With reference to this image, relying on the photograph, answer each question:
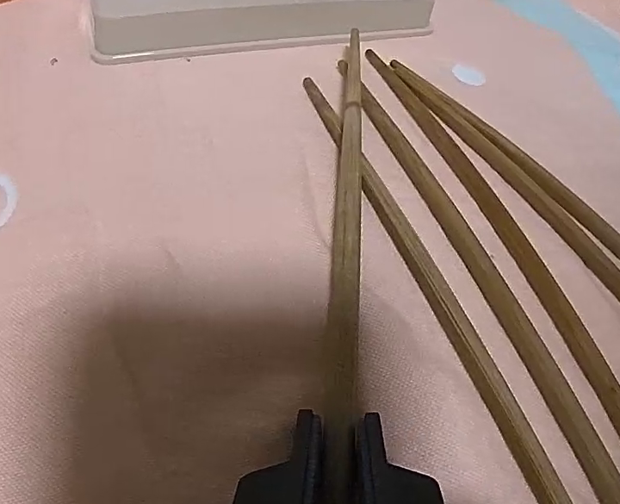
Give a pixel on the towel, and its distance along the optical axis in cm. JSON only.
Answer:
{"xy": [74, 341], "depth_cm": 13.1}

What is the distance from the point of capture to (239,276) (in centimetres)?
15.3

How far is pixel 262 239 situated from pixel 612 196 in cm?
15.8

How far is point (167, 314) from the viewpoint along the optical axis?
14.1 centimetres

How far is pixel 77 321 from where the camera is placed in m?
0.14

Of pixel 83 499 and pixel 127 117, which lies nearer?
pixel 83 499

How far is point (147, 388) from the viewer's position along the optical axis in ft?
0.41

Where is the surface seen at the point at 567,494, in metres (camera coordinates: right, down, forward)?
(0.066, 0.062, 0.115)

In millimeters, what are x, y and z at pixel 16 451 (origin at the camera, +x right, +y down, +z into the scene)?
(-72, 47, 108)

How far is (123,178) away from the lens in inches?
6.88

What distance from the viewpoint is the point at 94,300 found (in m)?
0.14

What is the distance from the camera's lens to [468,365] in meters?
0.14

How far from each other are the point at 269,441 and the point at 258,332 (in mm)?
31

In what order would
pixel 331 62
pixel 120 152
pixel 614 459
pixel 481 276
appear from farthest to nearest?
pixel 331 62 → pixel 120 152 → pixel 481 276 → pixel 614 459

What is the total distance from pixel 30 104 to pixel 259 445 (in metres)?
0.17

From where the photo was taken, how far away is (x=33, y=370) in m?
0.12

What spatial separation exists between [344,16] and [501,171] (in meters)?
0.12

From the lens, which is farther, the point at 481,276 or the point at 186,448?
the point at 481,276
